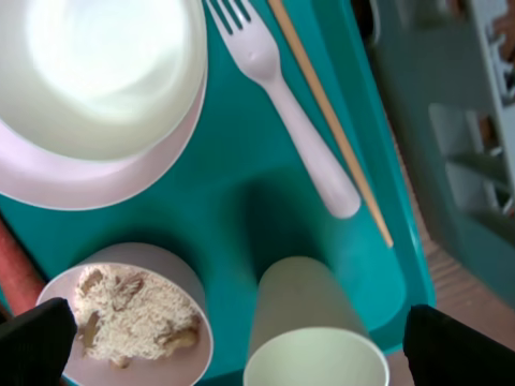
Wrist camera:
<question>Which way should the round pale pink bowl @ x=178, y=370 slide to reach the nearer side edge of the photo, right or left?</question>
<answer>left</answer>
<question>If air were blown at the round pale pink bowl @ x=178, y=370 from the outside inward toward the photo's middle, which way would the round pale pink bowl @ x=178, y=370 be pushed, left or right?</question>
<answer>right</answer>
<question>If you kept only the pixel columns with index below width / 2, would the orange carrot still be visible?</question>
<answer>yes</answer>
